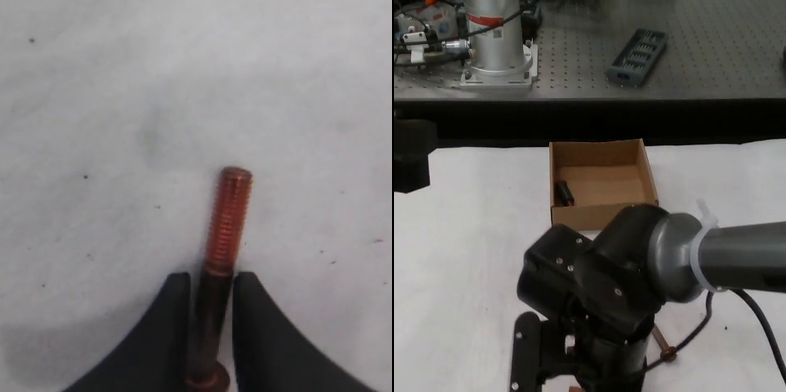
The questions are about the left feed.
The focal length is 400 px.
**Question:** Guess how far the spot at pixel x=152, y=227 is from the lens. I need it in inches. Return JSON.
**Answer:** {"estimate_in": 4.8}

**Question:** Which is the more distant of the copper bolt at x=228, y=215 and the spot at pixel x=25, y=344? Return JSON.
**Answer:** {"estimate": "spot at pixel x=25, y=344"}

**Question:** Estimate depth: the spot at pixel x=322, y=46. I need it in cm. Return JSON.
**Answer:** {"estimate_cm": 10.3}

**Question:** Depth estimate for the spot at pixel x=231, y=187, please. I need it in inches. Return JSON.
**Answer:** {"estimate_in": 4.3}

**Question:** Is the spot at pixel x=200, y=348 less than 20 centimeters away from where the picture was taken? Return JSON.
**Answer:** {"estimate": true}

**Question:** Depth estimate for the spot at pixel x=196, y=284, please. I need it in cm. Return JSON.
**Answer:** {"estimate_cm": 13.0}

